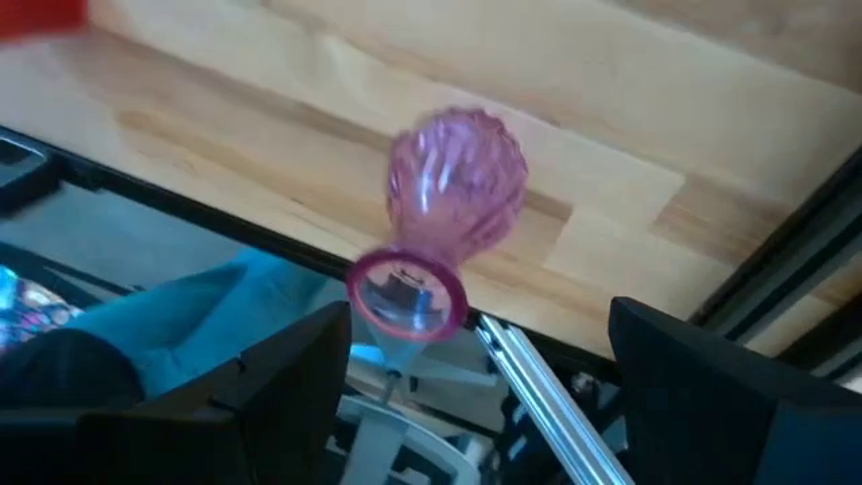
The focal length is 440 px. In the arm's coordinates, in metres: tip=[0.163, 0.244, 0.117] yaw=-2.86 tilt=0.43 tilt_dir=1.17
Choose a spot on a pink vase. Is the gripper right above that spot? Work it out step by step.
Pink vase: pixel (451, 202)
Where the gripper would land: (537, 117)
Offset right in the image ~ -0.021 m
Offset up in the image ~ -0.004 m
Image right, in the arm's axes = (cos(yaw), sin(yaw)) = (cos(-2.86), sin(-2.86)) = (-0.961, -0.278)
Image up, in the arm's axes = (-sin(yaw), cos(yaw)) = (0.278, -0.961)
Move = offset right * image right + offset up * image up = -0.021 * (-0.961, -0.278) + (-0.004) * (0.278, -0.961) = (0.019, 0.010) m
Goal = tip + move = (0.163, 0.244) + (0.019, 0.010) = (0.182, 0.254) m
Distance to move = sqrt(0.019**2 + 0.010**2) = 0.021 m
Lined up (within 0.02 m)? 0.021 >= 0.02, so no
